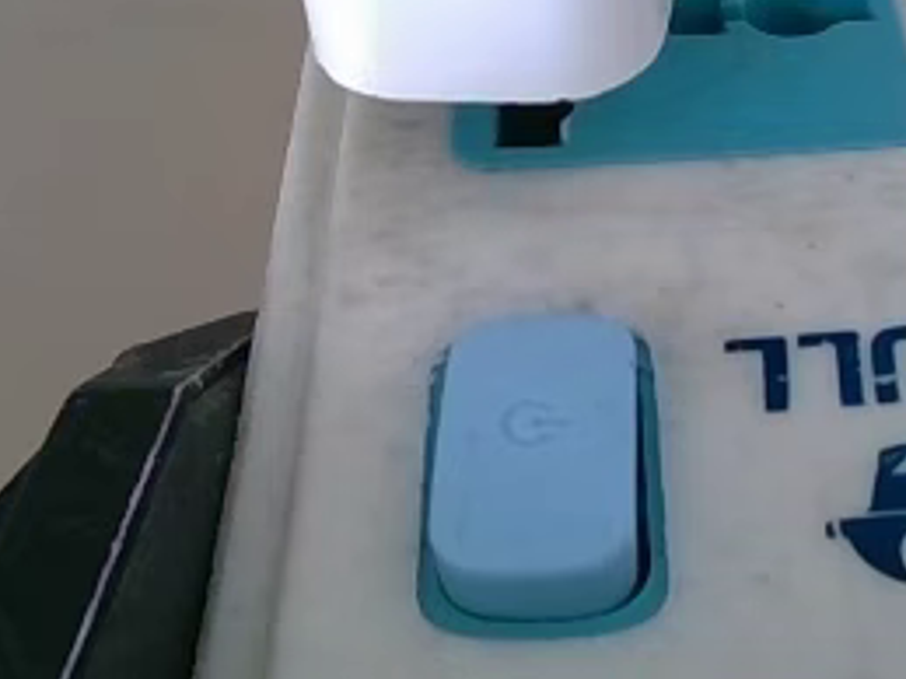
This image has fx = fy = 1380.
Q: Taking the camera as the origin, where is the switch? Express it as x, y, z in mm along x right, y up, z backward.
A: (-3, -12, -75)
